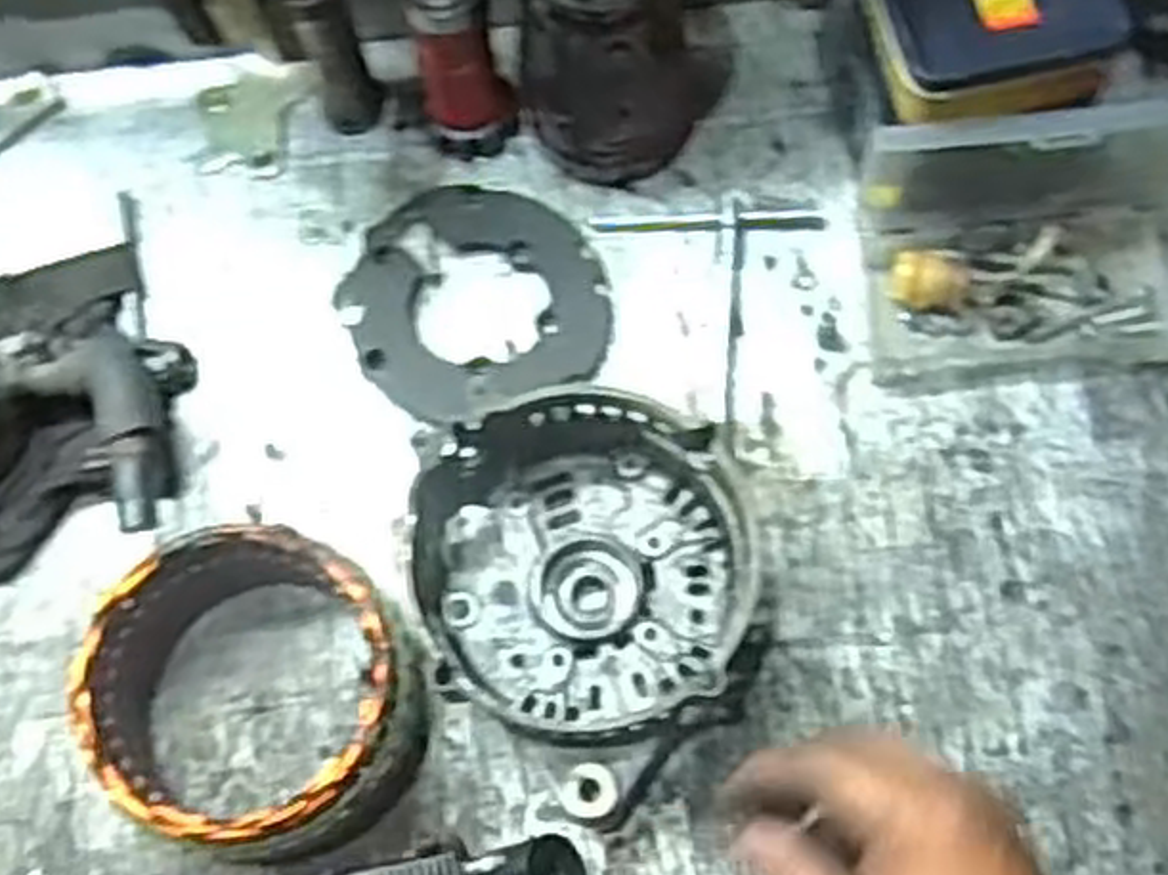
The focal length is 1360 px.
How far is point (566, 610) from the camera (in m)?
0.542
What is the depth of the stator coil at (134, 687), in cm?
57.5
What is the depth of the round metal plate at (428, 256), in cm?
65.7
